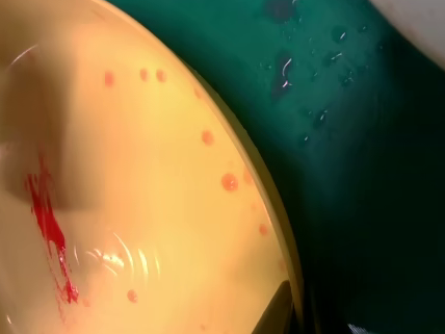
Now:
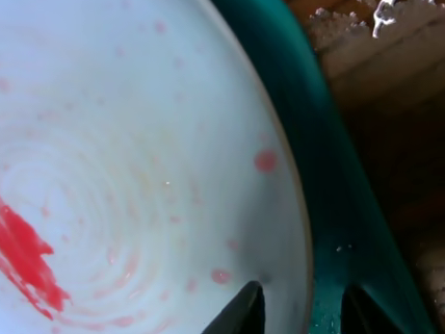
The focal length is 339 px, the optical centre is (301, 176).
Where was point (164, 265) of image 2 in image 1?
out of view
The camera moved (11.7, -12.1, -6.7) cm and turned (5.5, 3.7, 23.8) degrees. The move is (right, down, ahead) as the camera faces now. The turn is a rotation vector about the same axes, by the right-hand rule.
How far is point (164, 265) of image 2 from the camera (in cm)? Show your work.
Match in image 1: out of view, so can't triangulate
Depth by eye ≈ 10.9 cm
